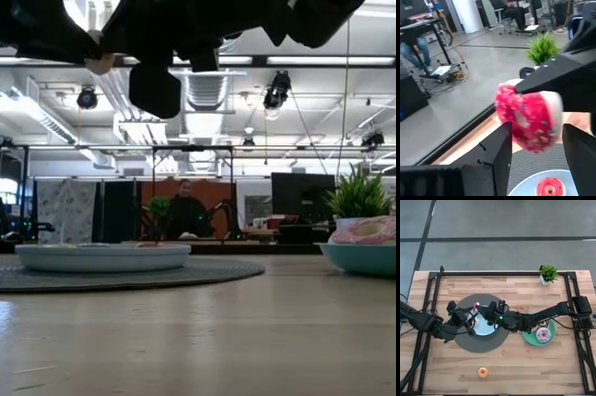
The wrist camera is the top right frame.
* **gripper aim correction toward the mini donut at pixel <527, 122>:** 0.008 m left, 0.010 m up
